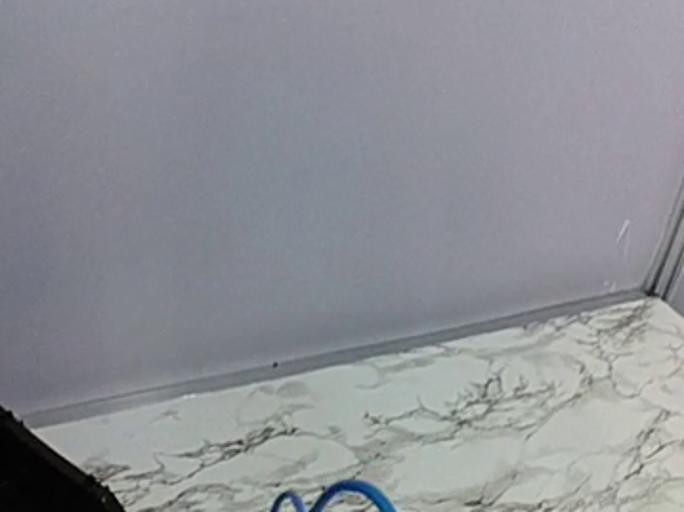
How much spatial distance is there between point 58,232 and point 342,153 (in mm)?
236

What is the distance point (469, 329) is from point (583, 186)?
0.204 m

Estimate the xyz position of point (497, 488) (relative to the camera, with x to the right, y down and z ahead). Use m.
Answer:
(0.121, 0.182, 0.473)

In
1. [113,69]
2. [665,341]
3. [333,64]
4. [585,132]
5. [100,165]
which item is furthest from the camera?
[665,341]

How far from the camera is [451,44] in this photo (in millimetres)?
524

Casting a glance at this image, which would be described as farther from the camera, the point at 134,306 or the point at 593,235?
the point at 593,235

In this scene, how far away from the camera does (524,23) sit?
0.540 m

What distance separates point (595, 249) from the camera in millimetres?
731

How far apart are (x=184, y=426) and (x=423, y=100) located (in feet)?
1.106

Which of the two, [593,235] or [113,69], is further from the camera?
[593,235]

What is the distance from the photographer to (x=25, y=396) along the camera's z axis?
19.91 inches

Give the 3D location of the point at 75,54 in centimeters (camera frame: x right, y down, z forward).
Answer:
(-18.4, -13.9, 40.6)

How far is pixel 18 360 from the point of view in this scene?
48.9 cm

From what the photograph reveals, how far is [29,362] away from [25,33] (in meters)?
0.261

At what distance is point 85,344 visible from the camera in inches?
20.11

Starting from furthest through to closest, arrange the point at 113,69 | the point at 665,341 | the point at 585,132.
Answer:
the point at 665,341 > the point at 585,132 > the point at 113,69

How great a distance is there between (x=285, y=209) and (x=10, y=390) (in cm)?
28.3

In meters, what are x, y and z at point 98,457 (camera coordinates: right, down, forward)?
(-0.195, 0.152, 0.467)

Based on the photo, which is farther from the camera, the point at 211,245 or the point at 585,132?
the point at 585,132

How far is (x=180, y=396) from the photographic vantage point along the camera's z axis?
54.2 cm

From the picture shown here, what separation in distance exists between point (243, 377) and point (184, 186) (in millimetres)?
187

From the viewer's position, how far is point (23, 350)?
0.487m

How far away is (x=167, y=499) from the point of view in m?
0.439
